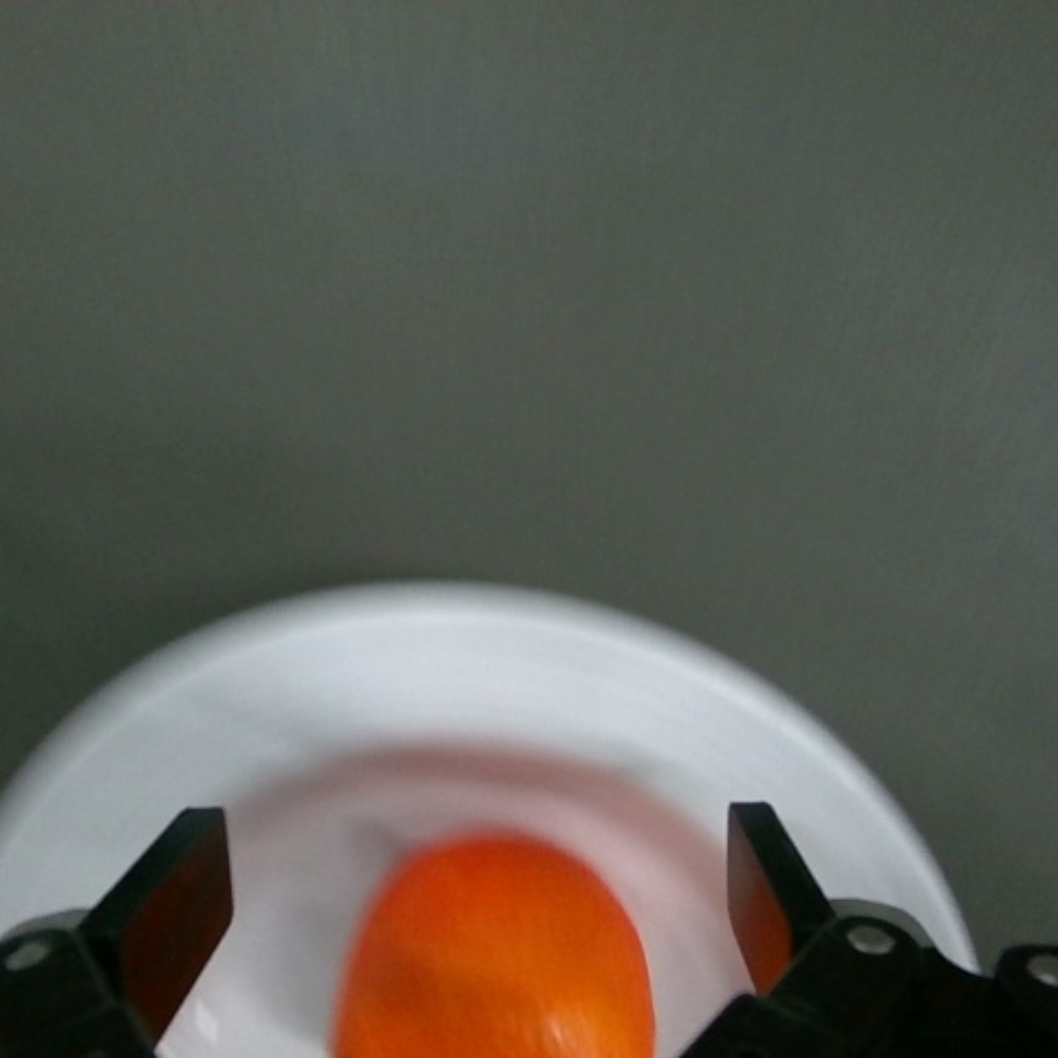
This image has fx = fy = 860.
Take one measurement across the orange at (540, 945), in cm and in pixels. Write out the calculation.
Actual size ≈ 5.9 cm
Edges: (355, 945), (640, 945)
Size in the image = 640 − 355 = 285 px
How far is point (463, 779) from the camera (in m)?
0.19
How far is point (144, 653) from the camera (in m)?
0.21
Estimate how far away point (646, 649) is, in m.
0.18
